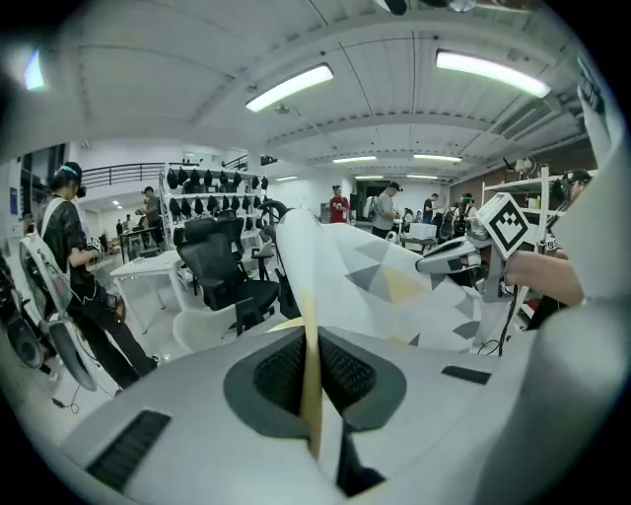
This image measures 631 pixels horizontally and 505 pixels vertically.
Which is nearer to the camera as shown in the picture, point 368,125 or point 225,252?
point 225,252

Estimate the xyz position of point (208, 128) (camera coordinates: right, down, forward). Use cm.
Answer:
(-211.8, -248.8, 209.1)

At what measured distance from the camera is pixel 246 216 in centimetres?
273.9

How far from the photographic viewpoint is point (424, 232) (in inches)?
85.15

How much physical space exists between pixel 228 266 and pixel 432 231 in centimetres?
306.8

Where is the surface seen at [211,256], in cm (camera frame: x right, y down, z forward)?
(-93.7, 4.5, 120.7)

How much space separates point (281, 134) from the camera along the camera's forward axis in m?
2.933

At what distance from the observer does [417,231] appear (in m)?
2.260

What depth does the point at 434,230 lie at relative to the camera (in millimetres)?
2198

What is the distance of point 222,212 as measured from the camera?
1.925m

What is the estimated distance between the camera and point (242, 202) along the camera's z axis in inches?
103.04

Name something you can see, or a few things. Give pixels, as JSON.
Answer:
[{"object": "cloth", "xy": [394, 286]}]

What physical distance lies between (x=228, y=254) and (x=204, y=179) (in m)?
1.533

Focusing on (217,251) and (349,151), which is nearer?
(217,251)

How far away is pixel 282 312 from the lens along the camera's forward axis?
1.070 metres

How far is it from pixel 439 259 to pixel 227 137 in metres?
4.009

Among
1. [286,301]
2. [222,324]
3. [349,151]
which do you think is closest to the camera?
[222,324]

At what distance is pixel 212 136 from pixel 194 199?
1.679 metres
